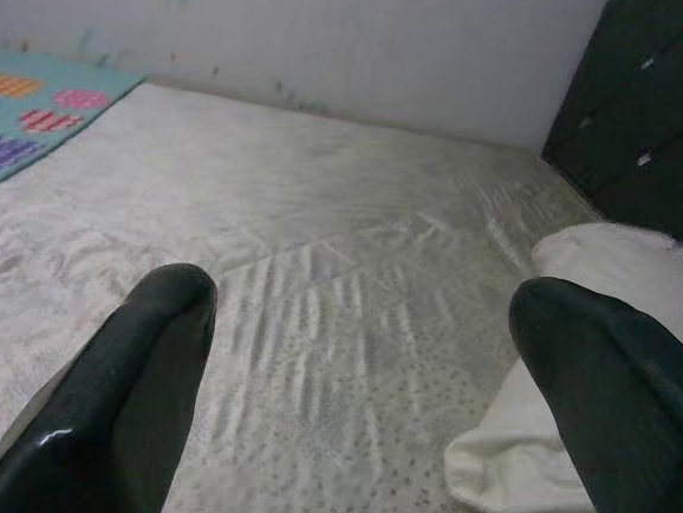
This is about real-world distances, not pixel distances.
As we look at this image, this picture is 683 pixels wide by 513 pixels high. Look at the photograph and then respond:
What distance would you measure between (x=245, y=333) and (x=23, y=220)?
0.412 meters

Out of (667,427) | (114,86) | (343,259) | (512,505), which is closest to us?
(667,427)

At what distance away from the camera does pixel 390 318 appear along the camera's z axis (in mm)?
713

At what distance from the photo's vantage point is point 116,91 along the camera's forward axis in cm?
124.6

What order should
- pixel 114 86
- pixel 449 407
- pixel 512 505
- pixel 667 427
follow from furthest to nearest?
1. pixel 114 86
2. pixel 449 407
3. pixel 512 505
4. pixel 667 427

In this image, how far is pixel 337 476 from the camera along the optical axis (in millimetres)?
483

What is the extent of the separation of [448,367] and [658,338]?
1.983 ft

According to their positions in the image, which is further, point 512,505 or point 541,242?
point 541,242

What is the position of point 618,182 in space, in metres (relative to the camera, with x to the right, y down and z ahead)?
(0.666, -0.177, 1.168)

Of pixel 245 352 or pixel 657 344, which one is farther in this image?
pixel 245 352

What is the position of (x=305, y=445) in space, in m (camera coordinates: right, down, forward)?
(-0.038, 0.198, 0.505)

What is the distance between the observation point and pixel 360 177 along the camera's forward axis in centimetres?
112.4

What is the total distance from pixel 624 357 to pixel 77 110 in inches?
50.25

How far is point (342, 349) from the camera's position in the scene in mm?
637

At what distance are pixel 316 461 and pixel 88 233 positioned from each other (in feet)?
1.660

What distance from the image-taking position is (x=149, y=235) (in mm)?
766

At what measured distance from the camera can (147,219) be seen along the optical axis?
0.804m

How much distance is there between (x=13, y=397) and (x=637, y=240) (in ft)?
2.869

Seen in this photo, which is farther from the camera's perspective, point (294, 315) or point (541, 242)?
point (541, 242)

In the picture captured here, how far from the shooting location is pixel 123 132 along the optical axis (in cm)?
106.8

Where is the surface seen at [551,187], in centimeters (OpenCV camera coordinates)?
(56.7, -18.6, 131.2)

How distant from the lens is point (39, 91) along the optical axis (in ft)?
3.775

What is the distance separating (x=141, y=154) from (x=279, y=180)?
0.956 feet
